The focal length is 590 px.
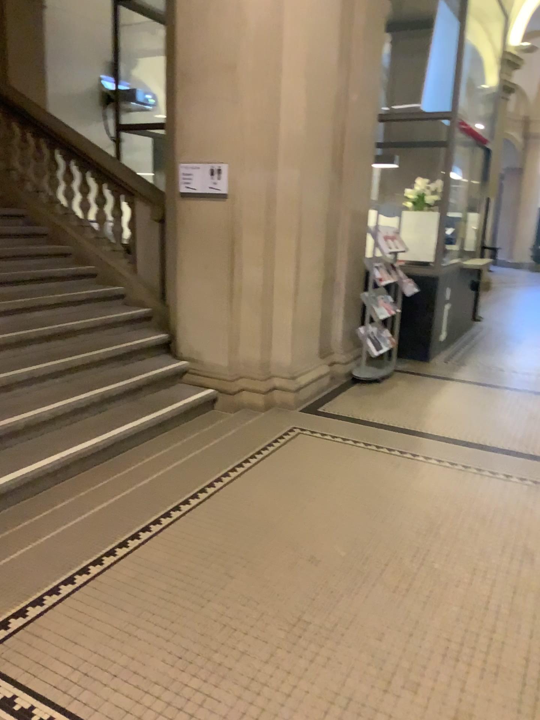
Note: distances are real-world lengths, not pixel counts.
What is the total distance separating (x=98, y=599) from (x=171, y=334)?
2773 mm

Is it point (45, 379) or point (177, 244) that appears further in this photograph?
point (177, 244)

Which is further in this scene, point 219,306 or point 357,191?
point 357,191

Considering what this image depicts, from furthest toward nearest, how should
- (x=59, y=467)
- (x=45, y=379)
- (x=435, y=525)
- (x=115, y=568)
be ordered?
(x=45, y=379) > (x=59, y=467) > (x=435, y=525) > (x=115, y=568)

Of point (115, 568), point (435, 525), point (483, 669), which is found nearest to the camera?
point (483, 669)

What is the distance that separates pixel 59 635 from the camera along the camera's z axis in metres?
2.09

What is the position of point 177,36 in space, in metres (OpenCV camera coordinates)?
(-0.65, -2.23, 4.18)

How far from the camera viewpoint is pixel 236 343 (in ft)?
15.2

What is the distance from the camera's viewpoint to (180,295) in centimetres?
460

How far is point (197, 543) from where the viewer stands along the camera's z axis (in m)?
2.71

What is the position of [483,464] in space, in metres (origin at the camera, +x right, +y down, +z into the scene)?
(1.37, 0.72, 3.78)

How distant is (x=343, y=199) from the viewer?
15.9 feet

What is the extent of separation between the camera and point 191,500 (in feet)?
10.2

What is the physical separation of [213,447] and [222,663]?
1898 millimetres

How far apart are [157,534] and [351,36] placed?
3.89m

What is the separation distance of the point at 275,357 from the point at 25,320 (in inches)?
73.6

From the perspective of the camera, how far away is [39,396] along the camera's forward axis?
3.67m

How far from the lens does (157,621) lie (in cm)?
218

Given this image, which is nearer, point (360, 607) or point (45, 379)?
point (360, 607)

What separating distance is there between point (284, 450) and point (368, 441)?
0.62m

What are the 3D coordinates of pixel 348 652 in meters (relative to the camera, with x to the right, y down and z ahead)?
(0.28, 1.06, 2.08)

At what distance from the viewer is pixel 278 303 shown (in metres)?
4.58

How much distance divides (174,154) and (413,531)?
3.09 m
